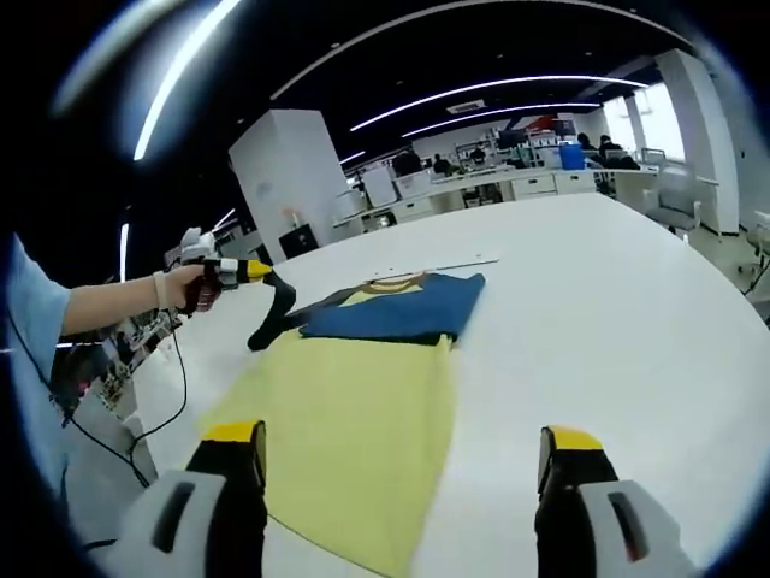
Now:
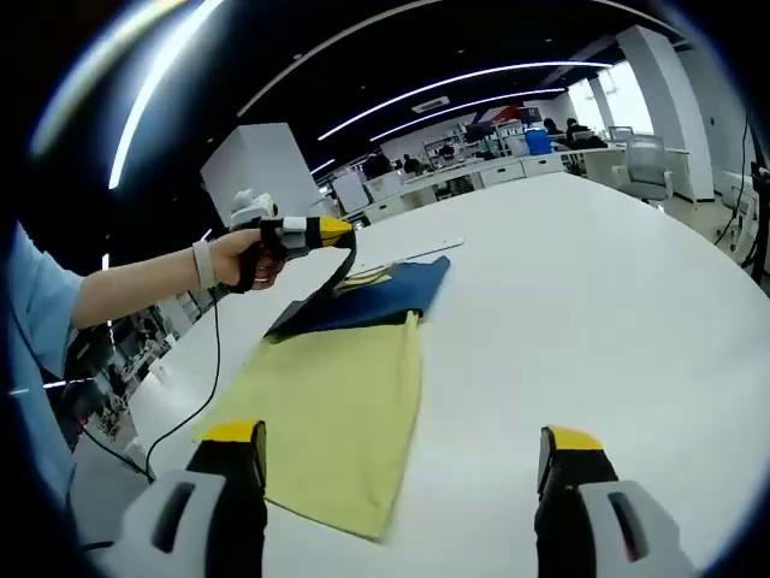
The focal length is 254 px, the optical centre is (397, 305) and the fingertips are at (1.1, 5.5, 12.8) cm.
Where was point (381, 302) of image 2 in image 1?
[411, 318]
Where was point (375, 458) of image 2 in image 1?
[401, 493]
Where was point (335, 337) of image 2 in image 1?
[357, 348]
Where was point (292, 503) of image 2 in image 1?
[304, 528]
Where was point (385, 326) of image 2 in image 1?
[414, 346]
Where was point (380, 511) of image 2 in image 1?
[403, 548]
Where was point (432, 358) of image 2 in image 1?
[466, 386]
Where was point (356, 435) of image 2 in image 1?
[380, 464]
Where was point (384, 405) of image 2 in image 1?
[412, 435]
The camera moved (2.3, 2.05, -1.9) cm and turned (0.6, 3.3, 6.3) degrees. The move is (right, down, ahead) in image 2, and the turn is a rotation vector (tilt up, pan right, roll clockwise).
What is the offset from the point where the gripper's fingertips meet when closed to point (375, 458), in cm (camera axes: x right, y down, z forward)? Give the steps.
In image 1: (401, 493)
Lens distortion: too large to triangulate
Depth ≈ 15.7 cm
Right of the camera ≈ -1.6 cm
Down from the camera ≈ 10.8 cm
Offset = (right, down, depth) − fingertips = (-1.6, 10.8, 15.7) − (1.1, 5.5, 12.8) = (-2.7, 5.3, 2.9) cm
Between the fingers? no
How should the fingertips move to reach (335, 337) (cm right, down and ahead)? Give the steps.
In image 1: (357, 348)
Lens distortion: small
Corrected for the turn = (357, 348) rotated by (-0.6, -3.3, -6.3) degrees = (347, 356)
Shift in y = 356 − 337 = 19 px
Pixels from centre = 356 − 305 = 51 px
Depth = (focal length × move down − pixels from centre × move ahead) ÷ shift = (254 × 2.05 − 51 × (-1.9)) ÷ 19 = (520.7 − (-96.9)) ÷ 19 = 617.6 ÷ 19 = 32.5 cm
Right of the camera ≈ -8.2 cm
Down from the camera ≈ 4.2 cm
Offset = (right, down, depth) − fingertips = (-8.2, 4.2, 32.5) − (1.1, 5.5, 12.8) = (-9.3, -1.3, 19.7) cm
Between the fingers? no
